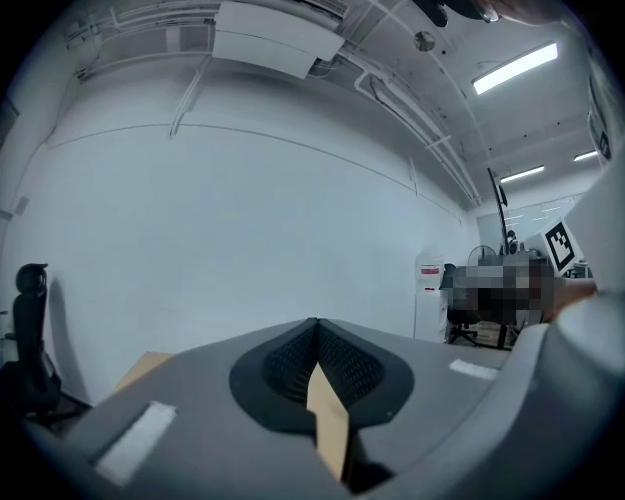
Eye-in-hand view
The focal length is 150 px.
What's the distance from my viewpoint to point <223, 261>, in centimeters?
71.3 cm
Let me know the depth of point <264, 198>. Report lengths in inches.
33.2 in
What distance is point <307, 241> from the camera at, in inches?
36.9 in
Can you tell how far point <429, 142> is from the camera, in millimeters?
1397 mm
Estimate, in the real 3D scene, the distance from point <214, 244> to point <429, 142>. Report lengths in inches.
99.5 in
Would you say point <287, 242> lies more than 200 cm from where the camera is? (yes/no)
no
